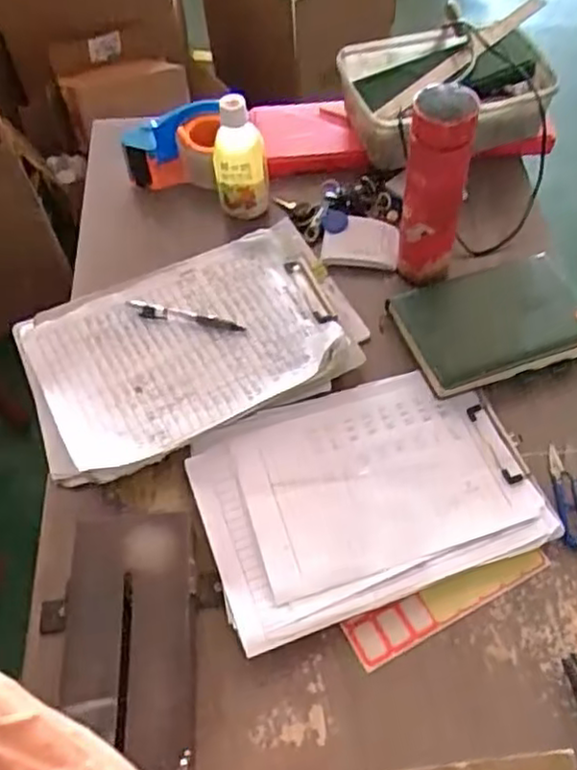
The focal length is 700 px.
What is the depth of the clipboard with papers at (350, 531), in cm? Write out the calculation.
Endpoints: (212, 557), (513, 443)
True size ~ 31.1 cm
Size in pixels = sqrt((513 - 212)**2 + (557 - 443)**2) = 322 px
Distance = focal length * true size / size in pixels = 700 * 31.1 / 322 = 67.6 cm
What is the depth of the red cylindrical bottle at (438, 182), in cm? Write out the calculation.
Endpoints: (450, 83), (421, 283)
True size ~ 21.9 cm
Size in pixels = sqrt((450 - 421)**2 + (283 - 83)**2) = 202 px
Distance = focal length * true size / size in pixels = 700 * 21.9 / 202 = 75.9 cm
